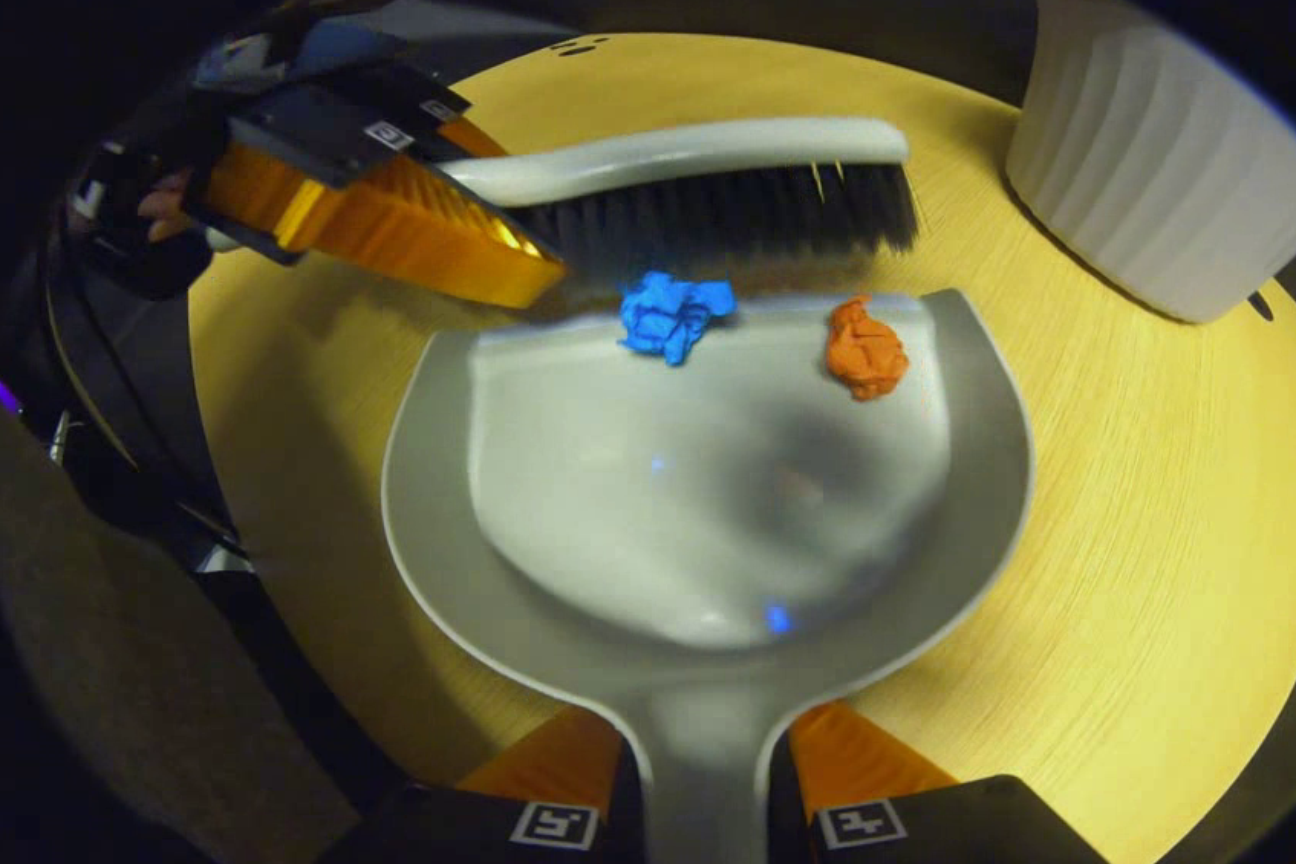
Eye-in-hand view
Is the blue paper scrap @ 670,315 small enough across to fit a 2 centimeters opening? Nope
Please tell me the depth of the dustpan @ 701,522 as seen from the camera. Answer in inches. Close to 6.8 inches.
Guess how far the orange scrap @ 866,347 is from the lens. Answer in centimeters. 16.8 centimeters.
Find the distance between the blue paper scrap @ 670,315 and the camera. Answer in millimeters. 172 millimeters.
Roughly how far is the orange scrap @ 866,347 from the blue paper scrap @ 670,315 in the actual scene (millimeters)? approx 73 millimeters
